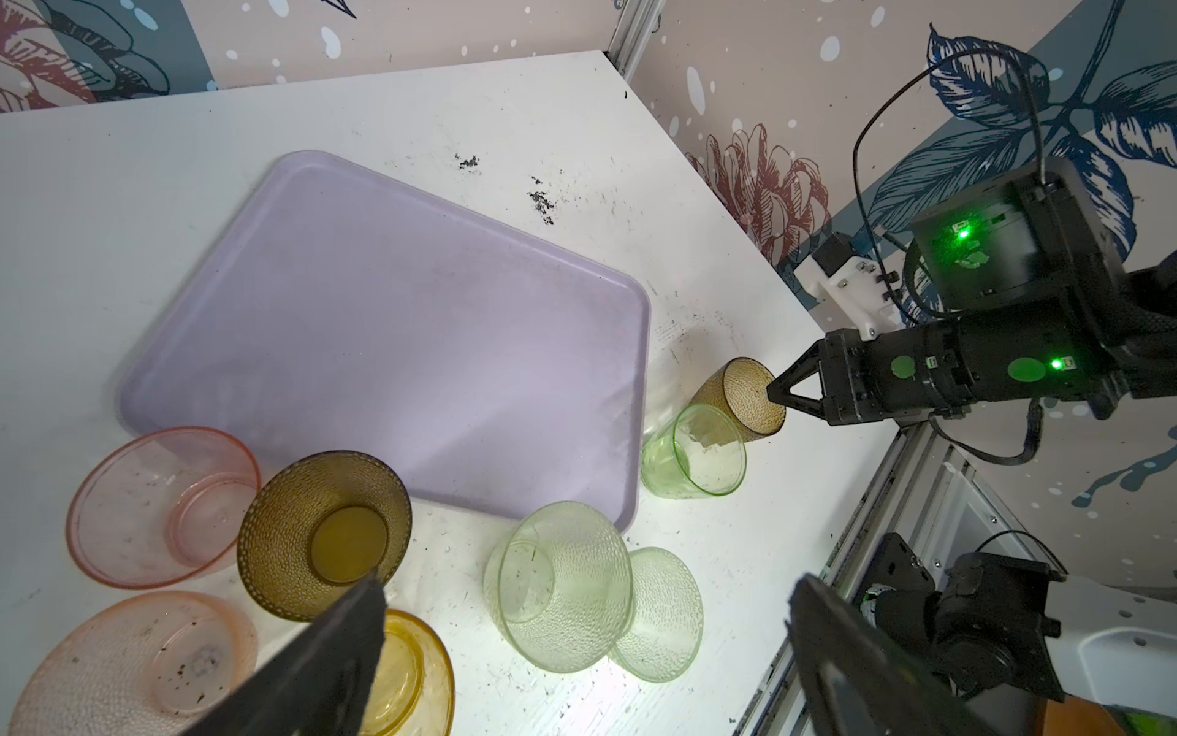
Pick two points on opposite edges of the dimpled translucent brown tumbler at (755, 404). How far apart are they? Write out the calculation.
Physical span ~ 8.1 cm
Edge pixels: (712, 375), (782, 423)
Apparent span = sqrt((782 - 712)**2 + (423 - 375)**2) = 85 px
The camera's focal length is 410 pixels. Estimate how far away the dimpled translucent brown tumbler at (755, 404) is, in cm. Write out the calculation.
Distance from the camera = focal length * physical span / apparent span = 410 * 8.1 / 85 = 39.1 cm
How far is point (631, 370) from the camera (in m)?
0.439
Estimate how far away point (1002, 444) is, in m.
0.553
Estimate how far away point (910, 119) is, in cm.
47.2
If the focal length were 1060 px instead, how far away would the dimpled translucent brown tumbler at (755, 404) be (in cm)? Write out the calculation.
Distance from the camera = focal length * physical span / apparent span = 1060 * 8.1 / 85 = 101.0 cm
